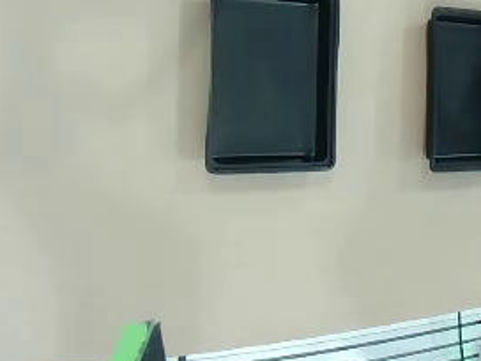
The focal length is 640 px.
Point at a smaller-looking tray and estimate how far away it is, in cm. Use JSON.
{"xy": [473, 119], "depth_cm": 77.1}
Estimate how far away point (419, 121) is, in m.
0.741
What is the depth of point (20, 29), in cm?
54.5
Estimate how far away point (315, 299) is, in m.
0.704
